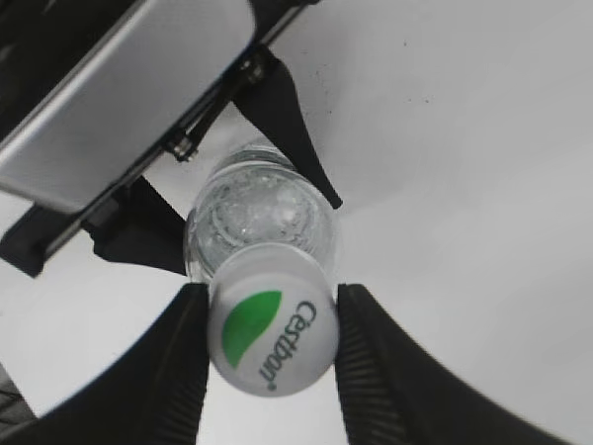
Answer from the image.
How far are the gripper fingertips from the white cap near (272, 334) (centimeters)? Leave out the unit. 1.3
